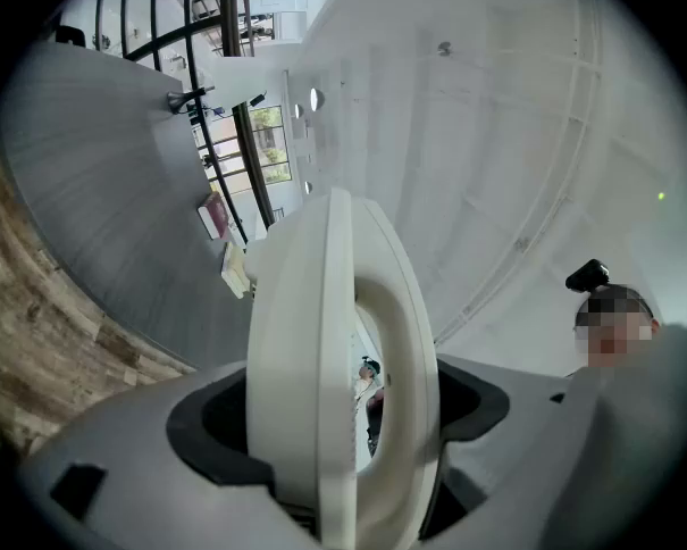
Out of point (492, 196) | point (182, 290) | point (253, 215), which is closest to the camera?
point (182, 290)

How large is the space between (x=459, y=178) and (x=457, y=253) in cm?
126.1

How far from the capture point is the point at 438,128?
2145mm

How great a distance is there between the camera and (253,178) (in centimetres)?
84.1

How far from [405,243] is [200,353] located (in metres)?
4.261

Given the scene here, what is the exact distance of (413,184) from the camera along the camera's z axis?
320.9 cm

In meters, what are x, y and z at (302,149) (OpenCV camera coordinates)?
(-1.531, -4.748, 5.538)

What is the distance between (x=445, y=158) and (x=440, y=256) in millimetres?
1785

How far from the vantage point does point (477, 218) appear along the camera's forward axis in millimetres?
2149

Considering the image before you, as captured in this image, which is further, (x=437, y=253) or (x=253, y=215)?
(x=253, y=215)

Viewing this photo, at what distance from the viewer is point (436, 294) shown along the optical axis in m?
3.443

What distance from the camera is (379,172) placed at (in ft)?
13.313

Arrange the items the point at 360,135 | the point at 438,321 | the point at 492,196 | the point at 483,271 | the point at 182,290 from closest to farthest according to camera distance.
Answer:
the point at 182,290 → the point at 492,196 → the point at 483,271 → the point at 438,321 → the point at 360,135

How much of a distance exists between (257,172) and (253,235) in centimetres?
631.4

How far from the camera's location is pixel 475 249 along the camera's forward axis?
2321 mm

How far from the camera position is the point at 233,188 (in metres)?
6.462

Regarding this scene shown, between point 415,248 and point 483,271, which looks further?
point 415,248

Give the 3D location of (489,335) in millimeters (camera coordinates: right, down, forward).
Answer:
(2339, 973, 2181)

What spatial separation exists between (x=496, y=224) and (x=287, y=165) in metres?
8.045

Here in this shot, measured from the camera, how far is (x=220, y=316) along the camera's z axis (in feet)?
1.977

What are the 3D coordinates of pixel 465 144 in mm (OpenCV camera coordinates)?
(1817, -1937, 1877)

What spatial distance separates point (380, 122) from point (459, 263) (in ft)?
11.941

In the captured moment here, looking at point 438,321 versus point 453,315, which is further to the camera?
point 438,321
